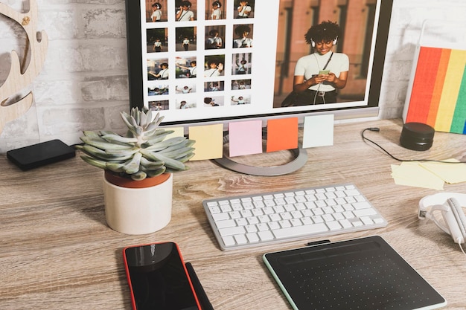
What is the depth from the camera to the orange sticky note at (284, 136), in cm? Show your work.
Opposite edges: (282, 118), (282, 150)
Real size across the line of sight ≈ 7.0 cm
Apparent size = 150 − 118 = 32 px
Focal length ≈ 500 px
Distance from the camera = focal length × real size / apparent size = 500 × 7.0 / 32 = 109.4 cm
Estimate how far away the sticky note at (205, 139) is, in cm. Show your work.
Opposite edges: (205, 125), (205, 160)
Real size across the line of sight ≈ 7.2 cm
Apparent size = 160 − 125 = 35 px
Distance from the camera = focal length × real size / apparent size = 500 × 7.2 / 35 = 102.9 cm
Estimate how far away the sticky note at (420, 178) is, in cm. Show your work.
Opposite edges: (390, 174), (444, 182)
Real size across the line of sight ≈ 11.6 cm
Apparent size = √((444 − 390)² + (182 − 174)²) = 55 px
Distance from the camera = focal length × real size / apparent size = 500 × 11.6 / 55 = 105.5 cm
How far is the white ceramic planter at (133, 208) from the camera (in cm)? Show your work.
Opposite edges: (104, 204), (172, 204)
Real size across the line of sight ≈ 11.2 cm
Apparent size = 172 − 104 = 68 px
Distance from the camera = focal length × real size / apparent size = 500 × 11.2 / 68 = 82.4 cm
